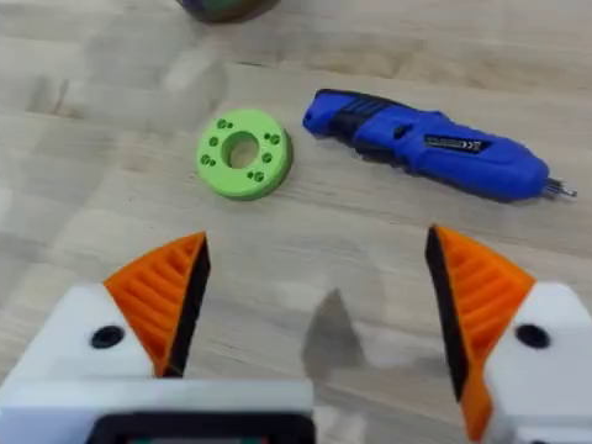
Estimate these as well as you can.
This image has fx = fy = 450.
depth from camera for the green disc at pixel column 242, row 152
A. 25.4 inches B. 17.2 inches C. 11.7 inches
B.
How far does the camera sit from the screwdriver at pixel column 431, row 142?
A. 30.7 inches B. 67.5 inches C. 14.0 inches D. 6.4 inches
C.
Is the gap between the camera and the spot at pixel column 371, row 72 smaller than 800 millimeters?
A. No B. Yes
B.
